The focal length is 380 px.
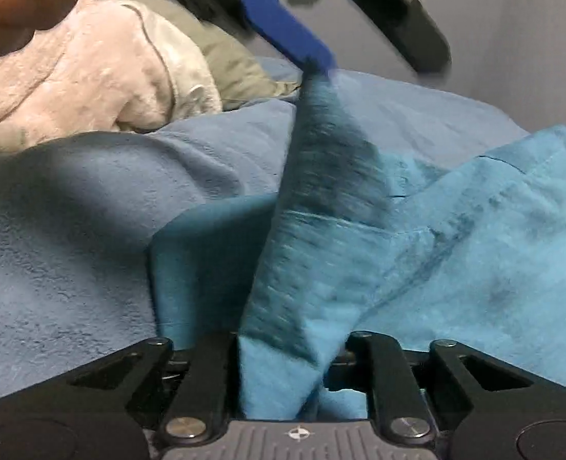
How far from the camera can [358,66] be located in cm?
201.6

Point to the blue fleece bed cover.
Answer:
(14,256)

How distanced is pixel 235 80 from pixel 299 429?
60.2 centimetres

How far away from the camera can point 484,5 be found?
188.5 cm

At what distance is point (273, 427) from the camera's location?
60 mm

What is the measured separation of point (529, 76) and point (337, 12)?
1204 mm

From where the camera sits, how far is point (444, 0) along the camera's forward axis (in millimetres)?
1856

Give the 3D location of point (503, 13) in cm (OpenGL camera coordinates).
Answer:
(144.4, 144.2, -192.7)

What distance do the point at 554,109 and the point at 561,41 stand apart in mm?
437

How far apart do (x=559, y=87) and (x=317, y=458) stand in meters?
2.359

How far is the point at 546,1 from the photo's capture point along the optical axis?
1617mm

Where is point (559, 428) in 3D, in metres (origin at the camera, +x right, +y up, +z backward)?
(0.049, -0.036, -0.048)

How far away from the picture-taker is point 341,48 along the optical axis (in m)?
1.940

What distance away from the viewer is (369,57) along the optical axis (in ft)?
6.550

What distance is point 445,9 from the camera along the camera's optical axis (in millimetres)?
1891
